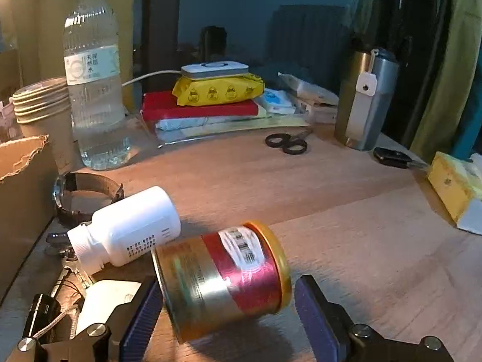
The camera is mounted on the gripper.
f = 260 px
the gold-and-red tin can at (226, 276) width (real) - 6 cm
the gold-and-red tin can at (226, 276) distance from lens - 11 cm
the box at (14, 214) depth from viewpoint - 14 cm
